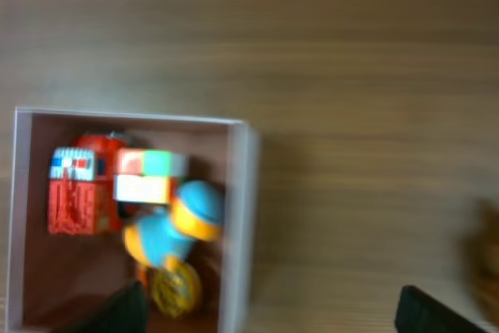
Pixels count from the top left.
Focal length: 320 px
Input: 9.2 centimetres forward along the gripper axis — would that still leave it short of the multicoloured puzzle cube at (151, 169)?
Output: yes
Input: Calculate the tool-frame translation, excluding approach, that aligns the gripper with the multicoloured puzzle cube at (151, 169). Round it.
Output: You'd move 11 centimetres to the left and 4 centimetres down.
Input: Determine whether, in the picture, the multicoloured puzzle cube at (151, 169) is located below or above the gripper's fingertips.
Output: In the picture, the multicoloured puzzle cube at (151, 169) is above the gripper's fingertips.
